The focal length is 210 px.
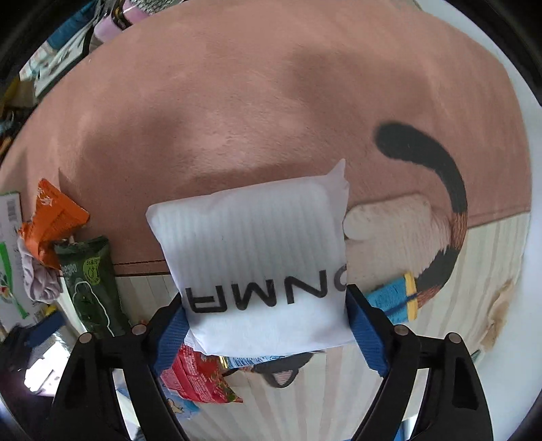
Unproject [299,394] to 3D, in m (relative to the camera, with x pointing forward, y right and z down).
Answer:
(0.181, 0.035, 0.188)

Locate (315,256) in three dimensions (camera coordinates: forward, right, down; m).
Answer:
(0.087, 0.020, 0.012)

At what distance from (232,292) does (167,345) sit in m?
0.038

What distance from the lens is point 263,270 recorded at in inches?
3.46

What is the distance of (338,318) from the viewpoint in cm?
8.9

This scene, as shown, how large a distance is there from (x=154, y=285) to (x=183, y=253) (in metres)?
0.105

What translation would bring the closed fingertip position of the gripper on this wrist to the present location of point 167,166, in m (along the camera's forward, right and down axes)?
(0.005, -0.076, -0.082)

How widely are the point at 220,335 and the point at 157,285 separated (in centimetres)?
10.3

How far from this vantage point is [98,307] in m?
0.131

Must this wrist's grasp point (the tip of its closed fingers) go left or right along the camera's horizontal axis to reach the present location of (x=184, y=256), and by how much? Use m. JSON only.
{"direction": "left", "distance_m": 0.039}

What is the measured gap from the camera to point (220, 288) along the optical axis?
0.289 ft

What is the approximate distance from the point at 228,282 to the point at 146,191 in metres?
0.106

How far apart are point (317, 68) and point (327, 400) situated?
33.5 centimetres

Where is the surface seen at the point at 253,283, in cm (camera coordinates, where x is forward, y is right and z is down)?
(8.8, -0.7, 2.3)

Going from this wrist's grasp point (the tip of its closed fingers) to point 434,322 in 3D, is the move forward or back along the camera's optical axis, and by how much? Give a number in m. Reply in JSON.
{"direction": "forward", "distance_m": 0.028}

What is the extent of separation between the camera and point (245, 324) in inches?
3.52

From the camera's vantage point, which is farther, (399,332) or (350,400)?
(350,400)

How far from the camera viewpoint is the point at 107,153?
12.9 centimetres

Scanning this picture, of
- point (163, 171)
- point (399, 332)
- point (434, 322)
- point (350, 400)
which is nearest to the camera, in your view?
point (399, 332)

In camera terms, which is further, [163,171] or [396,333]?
[163,171]

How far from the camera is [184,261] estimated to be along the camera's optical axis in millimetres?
87

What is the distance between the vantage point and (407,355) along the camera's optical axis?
49mm

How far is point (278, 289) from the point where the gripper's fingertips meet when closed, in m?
0.043

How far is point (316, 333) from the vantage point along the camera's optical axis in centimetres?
8.9

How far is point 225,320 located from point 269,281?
0.029 metres

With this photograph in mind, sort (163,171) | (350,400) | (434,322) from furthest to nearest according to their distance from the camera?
(350,400) > (434,322) > (163,171)

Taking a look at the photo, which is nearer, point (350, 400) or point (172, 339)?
point (172, 339)
